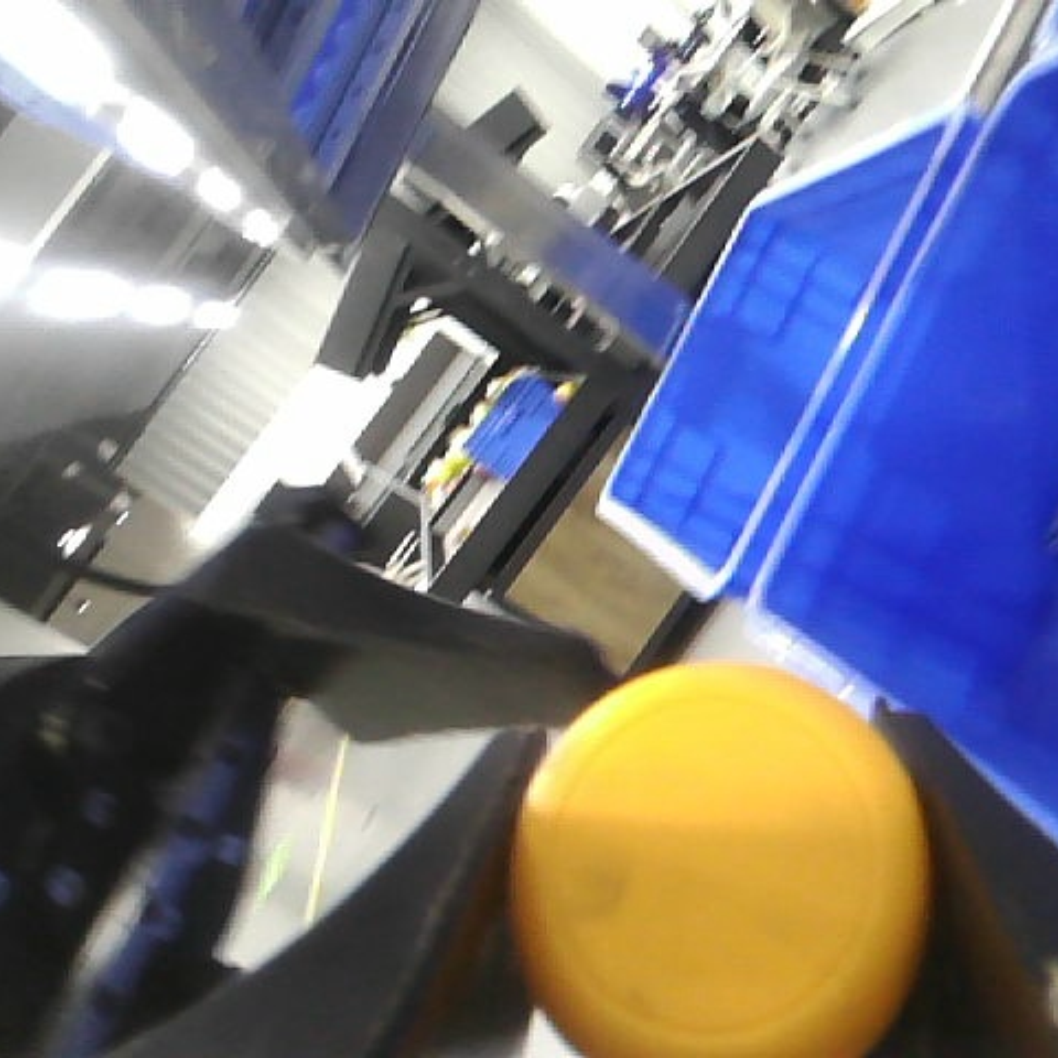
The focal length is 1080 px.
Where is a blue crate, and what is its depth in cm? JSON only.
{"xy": [708, 474], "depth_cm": 100.5}
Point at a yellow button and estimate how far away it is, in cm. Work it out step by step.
Position in the image: (724, 871)
Edge pixels: (514, 861), (929, 861)
Size in the image = 929 - 514 = 415 px
Real size: about 3.5 cm
Depth = focal length * real size / size in the image = 1080 * 3.5 / 415 = 9.1 cm
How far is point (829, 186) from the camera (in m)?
0.844
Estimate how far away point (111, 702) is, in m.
0.185
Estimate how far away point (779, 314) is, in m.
1.010
